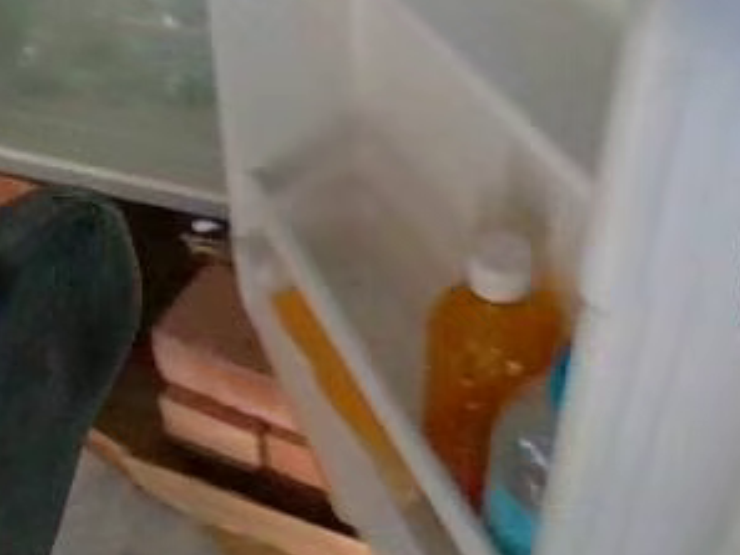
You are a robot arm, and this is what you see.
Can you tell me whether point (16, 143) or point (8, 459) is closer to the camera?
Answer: point (8, 459)
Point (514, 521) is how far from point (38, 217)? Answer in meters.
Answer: ~0.391 metres
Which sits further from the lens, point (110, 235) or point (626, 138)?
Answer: point (626, 138)
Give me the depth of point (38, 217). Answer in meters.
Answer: ~0.086 metres
